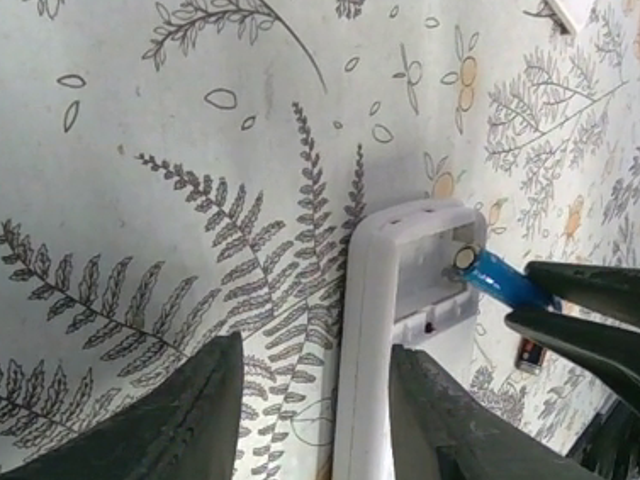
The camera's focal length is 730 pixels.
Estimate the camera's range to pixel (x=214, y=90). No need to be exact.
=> Somewhere near 143 mm.
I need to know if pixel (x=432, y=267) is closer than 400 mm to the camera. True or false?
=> true
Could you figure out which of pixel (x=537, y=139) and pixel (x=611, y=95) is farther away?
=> Pixel (x=611, y=95) lies farther out.
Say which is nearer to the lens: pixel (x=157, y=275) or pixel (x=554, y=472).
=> Pixel (x=554, y=472) is the nearer one.
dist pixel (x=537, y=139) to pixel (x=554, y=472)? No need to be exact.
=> roughly 217 mm
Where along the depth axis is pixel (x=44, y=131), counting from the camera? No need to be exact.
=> 116 mm or so.
